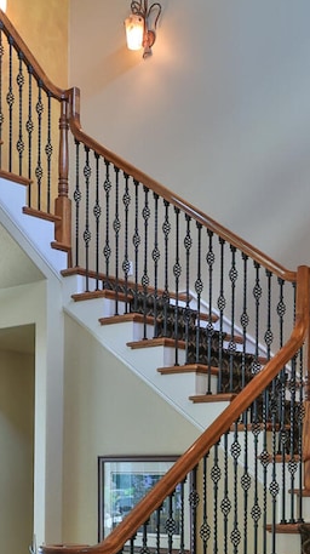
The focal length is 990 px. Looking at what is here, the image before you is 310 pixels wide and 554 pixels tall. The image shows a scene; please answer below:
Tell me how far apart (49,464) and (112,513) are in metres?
0.55

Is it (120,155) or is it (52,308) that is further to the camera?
(120,155)

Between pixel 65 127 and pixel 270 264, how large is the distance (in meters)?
1.78

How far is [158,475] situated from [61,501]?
0.82m

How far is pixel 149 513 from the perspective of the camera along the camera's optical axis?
14.7 feet

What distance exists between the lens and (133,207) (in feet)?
27.2

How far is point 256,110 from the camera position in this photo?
7512 millimetres

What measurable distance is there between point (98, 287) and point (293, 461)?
2128 millimetres

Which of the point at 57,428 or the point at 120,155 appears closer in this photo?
the point at 57,428

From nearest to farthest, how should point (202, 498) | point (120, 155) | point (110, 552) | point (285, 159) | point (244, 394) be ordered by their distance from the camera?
1. point (110, 552)
2. point (244, 394)
3. point (202, 498)
4. point (285, 159)
5. point (120, 155)

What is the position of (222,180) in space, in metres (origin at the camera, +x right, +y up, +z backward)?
(0.53, 0.76, -7.70)

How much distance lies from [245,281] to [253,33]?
93.6 inches

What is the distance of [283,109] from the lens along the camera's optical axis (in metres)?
7.31

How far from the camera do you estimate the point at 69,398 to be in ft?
22.7

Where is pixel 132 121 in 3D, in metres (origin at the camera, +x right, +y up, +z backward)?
(-0.19, 1.33, -8.50)

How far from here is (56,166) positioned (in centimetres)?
871

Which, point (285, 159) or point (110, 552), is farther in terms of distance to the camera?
point (285, 159)

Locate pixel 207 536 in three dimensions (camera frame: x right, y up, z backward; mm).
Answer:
(287, -1404, -5374)

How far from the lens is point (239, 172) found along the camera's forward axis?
7586 millimetres

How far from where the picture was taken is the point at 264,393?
551cm

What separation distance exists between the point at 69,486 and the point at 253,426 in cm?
178

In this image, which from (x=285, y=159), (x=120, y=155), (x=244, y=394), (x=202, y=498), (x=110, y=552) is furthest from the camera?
(x=120, y=155)

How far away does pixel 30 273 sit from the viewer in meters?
6.90
